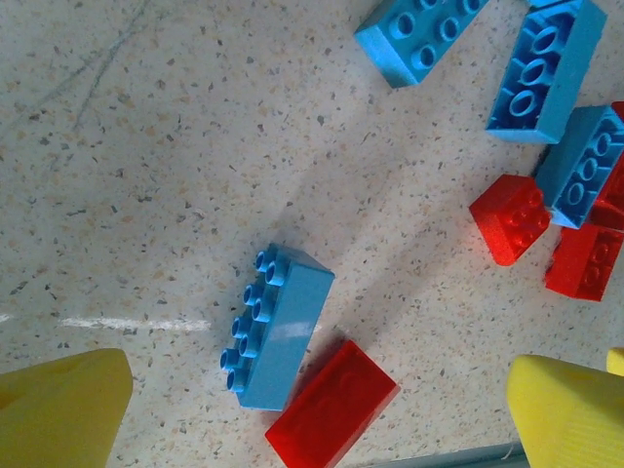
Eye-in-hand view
If the red plastic brick at (352, 390) and the red lego at (586, 253) exchange spots in this image, where does the red lego at (586, 253) sit relative to the red plastic brick at (352, 390), left or right?
Answer:
Left
If the red lego at (586, 253) had been mistakenly moved to exactly where the long blue brick at (285, 301) is, which way would it need to go back in the image, left or right?
Answer:
Right
Discarding the one that sits lower in the picture, which of the red plastic brick at (352, 390) or the red lego at (586, 253) is kept?
Answer:
The red lego
Which is nearer to bumping into the bottom border of the picture: the red plastic brick at (352, 390) or the long blue brick at (285, 301)?
Answer:
The red plastic brick
To stretch a string straight from the camera to one object, which needs the shorter string, the long blue brick at (285, 301) or the red lego at (586, 253)?
Answer:
The long blue brick
